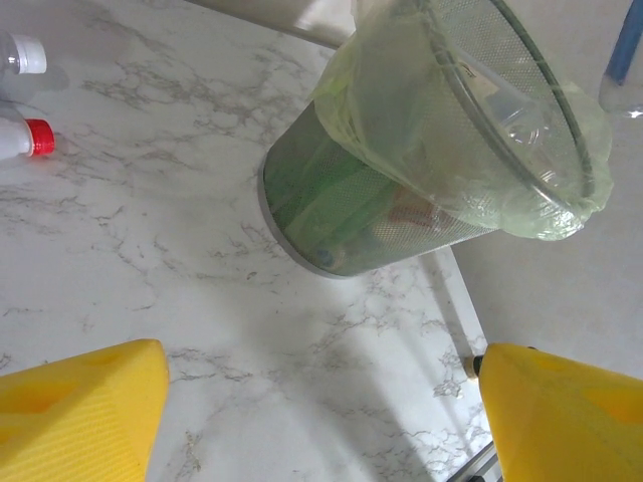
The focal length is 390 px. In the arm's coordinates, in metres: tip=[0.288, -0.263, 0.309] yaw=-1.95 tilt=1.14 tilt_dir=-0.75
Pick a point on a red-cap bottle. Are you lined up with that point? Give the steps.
Red-cap bottle: pixel (24, 138)
Where the gripper would land, going straight down: (90, 418)
Gap right in the image ≈ -0.110 m
Gap up in the image ≈ 0.205 m
Image right, in the arm's axes = (cos(yaw), sin(yaw)) = (cos(-1.95), sin(-1.95)) = (-0.370, -0.929)
Image up, in the arm's axes = (-sin(yaw), cos(yaw)) = (0.929, -0.370)
Move = gap right × image right + gap up × image up = -0.110 × (-0.370, -0.929) + 0.205 × (0.929, -0.370) = (0.231, 0.026) m
New position = tip + move = (0.288, -0.263) + (0.231, 0.026) = (0.519, -0.237) m
Length of the move = √(0.231² + 0.026²) = 0.232 m
Lined up (within 0.02 m)? 0.232 ≥ 0.02, so no
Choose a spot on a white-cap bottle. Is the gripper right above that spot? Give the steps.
White-cap bottle: pixel (20, 55)
Where the gripper would land, going straight down: (90, 418)
Gap right in the image ≈ -0.134 m
Gap up in the image ≈ 0.269 m
Image right, in the arm's axes = (cos(yaw), sin(yaw)) = (cos(-1.95), sin(-1.95)) = (-0.370, -0.929)
Image up, in the arm's axes = (-sin(yaw), cos(yaw)) = (0.929, -0.370)
Move = gap right × image right + gap up × image up = -0.134 × (-0.370, -0.929) + 0.269 × (0.929, -0.370) = (0.299, 0.025) m
New position = tip + move = (0.288, -0.263) + (0.299, 0.025) = (0.587, -0.238) m
Length of the move = √(0.299² + 0.025²) = 0.300 m
Lined up (within 0.02 m)? 0.300 ≥ 0.02, so no
